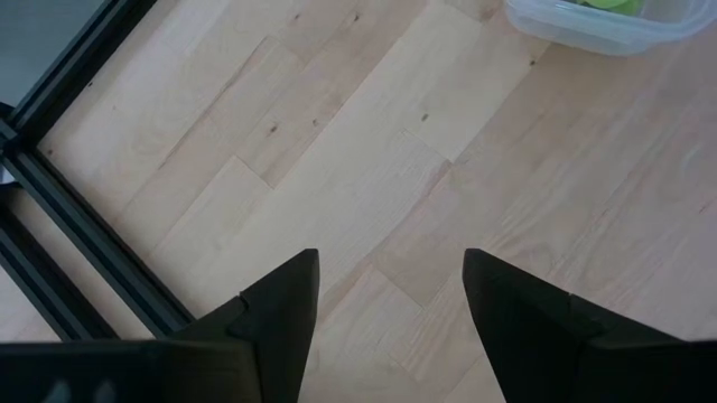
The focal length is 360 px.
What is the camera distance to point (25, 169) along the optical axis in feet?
0.985

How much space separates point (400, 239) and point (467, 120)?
98mm

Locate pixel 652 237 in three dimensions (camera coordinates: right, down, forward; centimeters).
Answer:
(18.4, 2.1, 22.7)

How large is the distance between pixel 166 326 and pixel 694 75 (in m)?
0.397

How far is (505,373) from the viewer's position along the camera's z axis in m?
0.084

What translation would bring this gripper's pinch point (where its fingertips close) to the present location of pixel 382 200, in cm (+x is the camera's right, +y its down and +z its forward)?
(0.5, -2.2, 15.2)

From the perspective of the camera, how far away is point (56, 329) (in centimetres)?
26.7

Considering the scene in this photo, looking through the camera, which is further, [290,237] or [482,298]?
[290,237]

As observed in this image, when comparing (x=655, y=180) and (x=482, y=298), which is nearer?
(x=482, y=298)

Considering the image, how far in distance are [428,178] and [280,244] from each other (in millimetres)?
119

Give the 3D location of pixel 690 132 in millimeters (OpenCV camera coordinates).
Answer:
(213, -47, 232)

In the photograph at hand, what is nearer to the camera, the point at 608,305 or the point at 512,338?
the point at 512,338

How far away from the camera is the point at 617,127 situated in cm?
24.1

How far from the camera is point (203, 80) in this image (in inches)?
11.98

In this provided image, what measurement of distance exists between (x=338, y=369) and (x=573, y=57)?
273 mm

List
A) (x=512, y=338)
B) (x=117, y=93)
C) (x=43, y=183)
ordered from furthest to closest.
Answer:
1. (x=117, y=93)
2. (x=43, y=183)
3. (x=512, y=338)

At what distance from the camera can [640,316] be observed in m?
0.222

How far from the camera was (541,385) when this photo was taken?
0.070 m

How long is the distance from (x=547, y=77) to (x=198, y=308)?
1.004 ft

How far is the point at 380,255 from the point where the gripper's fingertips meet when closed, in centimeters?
14.7

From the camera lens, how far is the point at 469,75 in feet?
0.867

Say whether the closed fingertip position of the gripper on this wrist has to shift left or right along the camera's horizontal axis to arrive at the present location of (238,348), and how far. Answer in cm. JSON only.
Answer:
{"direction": "left", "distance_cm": 2.8}

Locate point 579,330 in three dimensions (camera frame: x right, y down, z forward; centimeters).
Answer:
(3.7, 2.1, 6.1)

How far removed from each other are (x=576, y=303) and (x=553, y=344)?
1.0 cm

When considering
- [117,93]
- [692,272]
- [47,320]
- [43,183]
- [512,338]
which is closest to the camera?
[512,338]

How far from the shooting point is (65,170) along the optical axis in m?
0.316

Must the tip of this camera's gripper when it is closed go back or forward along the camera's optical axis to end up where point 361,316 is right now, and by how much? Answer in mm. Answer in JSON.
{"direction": "forward", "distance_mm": 142}
